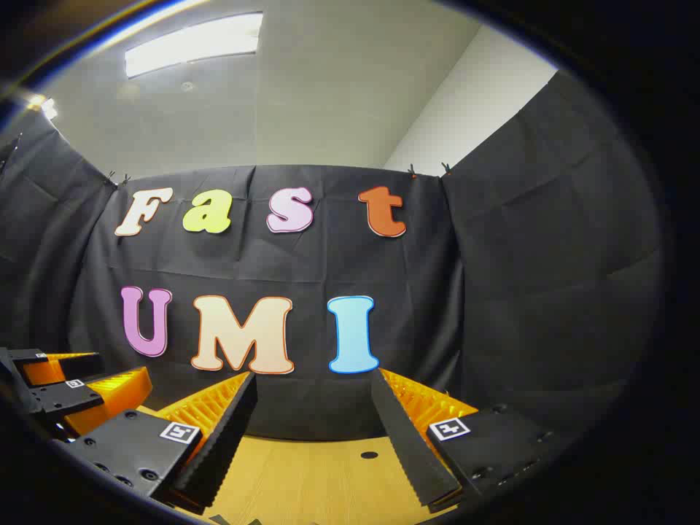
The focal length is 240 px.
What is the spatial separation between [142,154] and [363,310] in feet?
9.533

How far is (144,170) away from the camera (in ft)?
5.830

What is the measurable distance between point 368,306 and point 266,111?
199.9 centimetres

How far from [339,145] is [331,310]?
2018mm

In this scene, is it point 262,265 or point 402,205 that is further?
point 402,205

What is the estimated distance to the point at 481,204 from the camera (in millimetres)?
844

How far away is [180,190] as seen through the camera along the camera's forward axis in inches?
33.79

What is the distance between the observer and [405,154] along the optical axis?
1.928 m

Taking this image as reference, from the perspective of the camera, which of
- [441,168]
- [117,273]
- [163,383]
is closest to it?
[163,383]

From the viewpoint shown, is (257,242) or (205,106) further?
(205,106)

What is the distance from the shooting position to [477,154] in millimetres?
841

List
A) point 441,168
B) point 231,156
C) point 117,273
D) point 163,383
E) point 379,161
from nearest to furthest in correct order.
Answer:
point 163,383 < point 117,273 < point 441,168 < point 231,156 < point 379,161

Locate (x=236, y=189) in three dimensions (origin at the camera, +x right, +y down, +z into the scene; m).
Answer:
(-0.501, -0.385, 0.914)

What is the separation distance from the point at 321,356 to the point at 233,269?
0.474m

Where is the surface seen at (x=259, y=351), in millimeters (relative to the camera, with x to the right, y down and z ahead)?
(-290, 338, 674)

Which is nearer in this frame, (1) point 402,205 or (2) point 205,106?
(1) point 402,205

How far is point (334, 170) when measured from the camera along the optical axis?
103.4 centimetres

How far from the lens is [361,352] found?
2.433ft

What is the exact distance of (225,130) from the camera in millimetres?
1637

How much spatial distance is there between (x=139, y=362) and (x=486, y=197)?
5.168ft

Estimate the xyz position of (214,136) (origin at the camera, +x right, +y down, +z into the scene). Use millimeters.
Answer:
(-1258, -1435, 1672)

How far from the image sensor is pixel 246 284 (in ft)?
2.486

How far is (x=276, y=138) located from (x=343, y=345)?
215.5 centimetres
